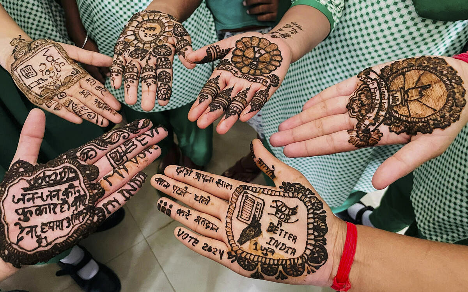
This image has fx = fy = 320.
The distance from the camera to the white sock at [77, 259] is 75.6 cm.
